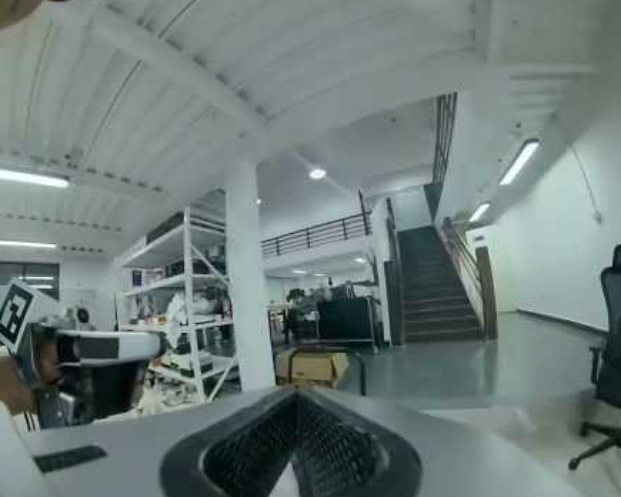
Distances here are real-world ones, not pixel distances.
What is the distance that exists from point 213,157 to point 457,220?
5187mm

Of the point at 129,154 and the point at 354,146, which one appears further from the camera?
the point at 354,146

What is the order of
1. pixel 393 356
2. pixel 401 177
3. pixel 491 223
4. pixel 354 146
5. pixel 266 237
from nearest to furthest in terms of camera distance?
pixel 393 356
pixel 491 223
pixel 354 146
pixel 401 177
pixel 266 237

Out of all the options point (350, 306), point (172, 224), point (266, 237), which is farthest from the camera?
point (266, 237)

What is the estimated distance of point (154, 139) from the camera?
1841 mm

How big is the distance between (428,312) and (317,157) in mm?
5600

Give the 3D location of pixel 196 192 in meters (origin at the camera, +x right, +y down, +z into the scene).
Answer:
(-1.439, -0.753, 2.548)

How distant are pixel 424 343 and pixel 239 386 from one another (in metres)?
2.59

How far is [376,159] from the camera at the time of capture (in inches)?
274.77

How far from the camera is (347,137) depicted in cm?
614.3

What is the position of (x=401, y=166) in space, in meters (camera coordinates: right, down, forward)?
(3.144, -2.889, 7.135)

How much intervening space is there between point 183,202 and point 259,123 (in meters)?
1.58

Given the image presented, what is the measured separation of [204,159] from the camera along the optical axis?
2370 millimetres

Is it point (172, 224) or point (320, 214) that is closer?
point (172, 224)

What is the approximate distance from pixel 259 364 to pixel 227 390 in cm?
57.5

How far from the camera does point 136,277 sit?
5.02 m

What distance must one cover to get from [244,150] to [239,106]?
0.50 m

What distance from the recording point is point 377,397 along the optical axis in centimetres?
142.7

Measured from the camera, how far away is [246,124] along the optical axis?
178.8 centimetres

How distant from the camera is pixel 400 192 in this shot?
793.6 cm

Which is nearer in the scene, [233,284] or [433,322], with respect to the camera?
[233,284]

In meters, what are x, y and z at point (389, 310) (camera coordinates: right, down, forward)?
(1.179, 0.900, 3.025)

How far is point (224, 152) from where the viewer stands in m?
2.24
